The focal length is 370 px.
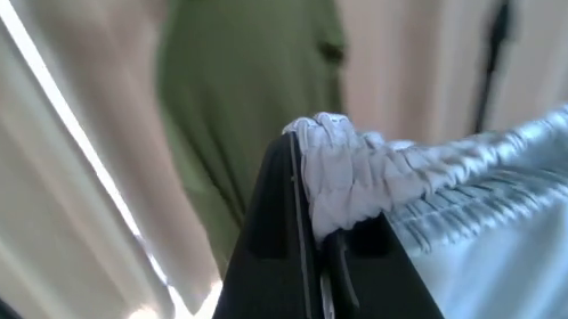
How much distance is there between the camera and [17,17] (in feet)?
1.570

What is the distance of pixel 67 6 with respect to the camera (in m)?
0.495

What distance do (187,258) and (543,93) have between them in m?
0.938

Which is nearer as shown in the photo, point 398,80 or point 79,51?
point 79,51

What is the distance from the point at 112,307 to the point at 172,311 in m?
0.144

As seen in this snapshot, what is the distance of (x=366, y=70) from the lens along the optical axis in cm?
70.8

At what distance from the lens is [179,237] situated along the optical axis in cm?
79.1

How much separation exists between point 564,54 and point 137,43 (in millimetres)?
923

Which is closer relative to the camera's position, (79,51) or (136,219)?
(79,51)

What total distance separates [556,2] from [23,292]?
48.89 inches

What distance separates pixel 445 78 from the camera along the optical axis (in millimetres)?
772

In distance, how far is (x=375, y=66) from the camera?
70.8cm

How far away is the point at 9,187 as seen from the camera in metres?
0.609

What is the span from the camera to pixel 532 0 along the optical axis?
748 mm

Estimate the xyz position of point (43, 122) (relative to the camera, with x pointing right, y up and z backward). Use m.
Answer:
(-0.376, 0.058, -0.568)

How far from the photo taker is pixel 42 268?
71.6cm

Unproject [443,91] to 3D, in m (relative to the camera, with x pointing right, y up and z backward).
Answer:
(0.335, 0.144, -0.791)

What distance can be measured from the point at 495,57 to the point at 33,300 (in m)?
1.027

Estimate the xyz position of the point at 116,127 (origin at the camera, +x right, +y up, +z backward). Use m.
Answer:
(-0.280, 0.055, -0.612)

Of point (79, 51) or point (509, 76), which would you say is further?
point (509, 76)

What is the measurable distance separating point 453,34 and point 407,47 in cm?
9.4
